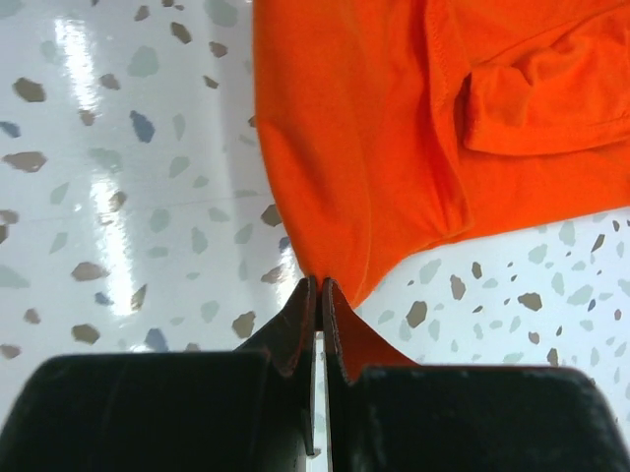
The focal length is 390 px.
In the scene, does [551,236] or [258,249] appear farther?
[551,236]

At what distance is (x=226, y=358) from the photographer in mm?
34

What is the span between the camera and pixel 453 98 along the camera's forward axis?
0.825ft

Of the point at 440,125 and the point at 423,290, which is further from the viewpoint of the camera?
the point at 423,290

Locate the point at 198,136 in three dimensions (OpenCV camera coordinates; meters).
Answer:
(-0.077, -0.066, 0.240)

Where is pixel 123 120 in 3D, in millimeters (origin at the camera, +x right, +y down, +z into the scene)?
(-119, -73, 229)

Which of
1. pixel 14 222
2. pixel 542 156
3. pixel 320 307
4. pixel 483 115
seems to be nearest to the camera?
pixel 320 307

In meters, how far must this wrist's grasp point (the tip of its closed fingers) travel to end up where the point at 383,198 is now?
0.12

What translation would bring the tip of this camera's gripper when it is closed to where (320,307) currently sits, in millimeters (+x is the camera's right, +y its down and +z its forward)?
(1, 4, -18)

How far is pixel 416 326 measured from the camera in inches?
11.55

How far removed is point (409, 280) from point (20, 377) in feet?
0.85

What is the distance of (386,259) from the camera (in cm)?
25.7

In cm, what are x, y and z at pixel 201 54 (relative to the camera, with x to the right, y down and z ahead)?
(-7.4, -11.4, 23.4)

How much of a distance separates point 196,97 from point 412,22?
14.3cm

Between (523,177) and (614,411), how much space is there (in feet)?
0.81

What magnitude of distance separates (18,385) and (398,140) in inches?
11.06

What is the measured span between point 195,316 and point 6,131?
0.495 ft

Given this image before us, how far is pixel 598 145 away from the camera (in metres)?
0.29

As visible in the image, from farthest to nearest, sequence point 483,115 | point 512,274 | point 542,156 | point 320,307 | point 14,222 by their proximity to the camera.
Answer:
1. point 512,274
2. point 542,156
3. point 483,115
4. point 14,222
5. point 320,307

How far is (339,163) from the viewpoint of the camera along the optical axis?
0.587 feet

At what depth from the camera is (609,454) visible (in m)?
0.03

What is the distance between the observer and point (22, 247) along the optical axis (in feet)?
0.74

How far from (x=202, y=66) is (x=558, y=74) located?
0.25 meters

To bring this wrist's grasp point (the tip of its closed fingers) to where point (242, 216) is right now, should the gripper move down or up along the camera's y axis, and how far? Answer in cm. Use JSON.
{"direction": "up", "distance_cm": 3.4}

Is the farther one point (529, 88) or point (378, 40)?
point (529, 88)

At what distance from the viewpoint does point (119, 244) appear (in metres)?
0.24

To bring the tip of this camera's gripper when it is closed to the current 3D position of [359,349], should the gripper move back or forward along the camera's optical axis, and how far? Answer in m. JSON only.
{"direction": "back", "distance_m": 0.067}
